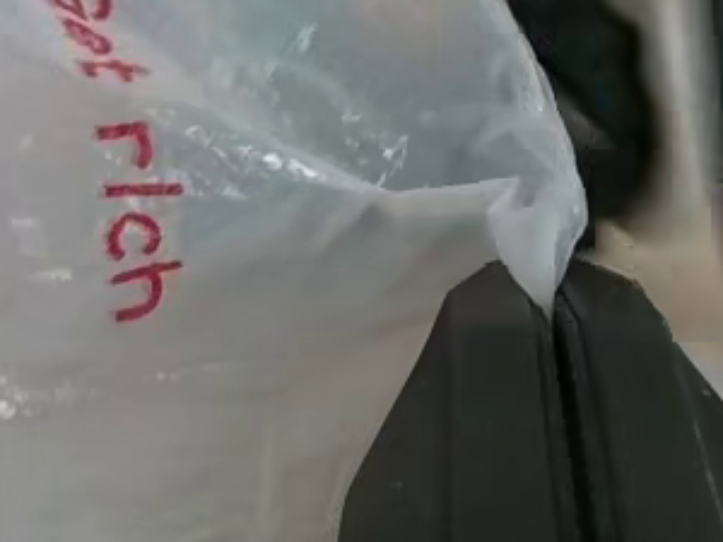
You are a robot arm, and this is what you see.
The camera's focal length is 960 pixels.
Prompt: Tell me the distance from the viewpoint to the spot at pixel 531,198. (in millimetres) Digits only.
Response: 95

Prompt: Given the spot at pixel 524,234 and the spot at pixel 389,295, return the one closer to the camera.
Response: spot at pixel 524,234

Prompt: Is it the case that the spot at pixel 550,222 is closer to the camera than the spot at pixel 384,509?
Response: no

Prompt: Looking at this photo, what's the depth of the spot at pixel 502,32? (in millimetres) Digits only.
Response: 106

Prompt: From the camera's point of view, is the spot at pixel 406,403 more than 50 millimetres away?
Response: yes

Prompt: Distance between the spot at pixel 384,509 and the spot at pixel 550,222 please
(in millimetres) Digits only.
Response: 37

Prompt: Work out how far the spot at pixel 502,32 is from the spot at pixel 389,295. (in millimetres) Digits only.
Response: 32

